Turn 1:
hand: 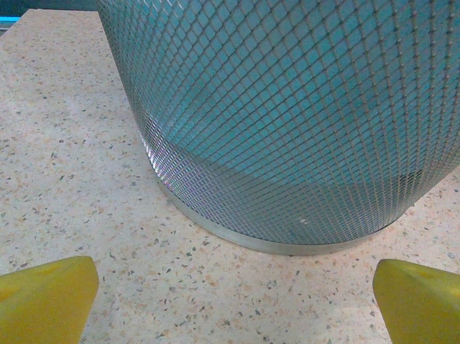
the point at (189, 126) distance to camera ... 109 millimetres.
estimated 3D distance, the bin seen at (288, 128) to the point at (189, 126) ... 38 millimetres.
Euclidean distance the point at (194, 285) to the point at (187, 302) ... 10 millimetres.
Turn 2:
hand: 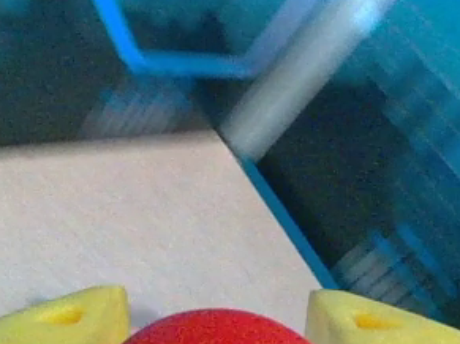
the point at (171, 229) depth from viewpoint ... 778 millimetres.
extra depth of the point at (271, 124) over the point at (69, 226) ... 244 millimetres.
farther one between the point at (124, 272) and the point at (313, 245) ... The point at (313, 245).
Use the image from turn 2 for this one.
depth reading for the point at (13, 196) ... 674 millimetres.
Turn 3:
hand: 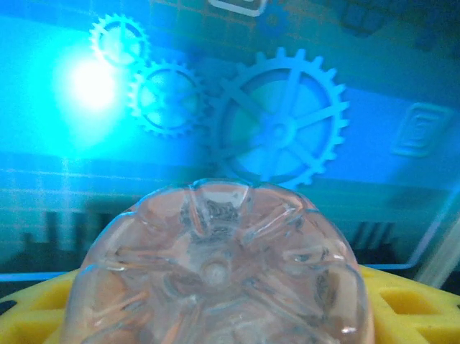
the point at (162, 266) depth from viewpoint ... 63 millimetres.
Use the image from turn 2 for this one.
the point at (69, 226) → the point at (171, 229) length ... 138 millimetres.
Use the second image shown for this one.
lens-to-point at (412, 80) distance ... 788 millimetres.
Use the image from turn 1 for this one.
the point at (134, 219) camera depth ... 181 millimetres.
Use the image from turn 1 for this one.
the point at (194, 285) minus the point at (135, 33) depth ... 66 millimetres.
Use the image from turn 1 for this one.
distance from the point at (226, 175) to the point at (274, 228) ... 45 millimetres.
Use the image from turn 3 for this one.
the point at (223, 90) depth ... 462 millimetres.
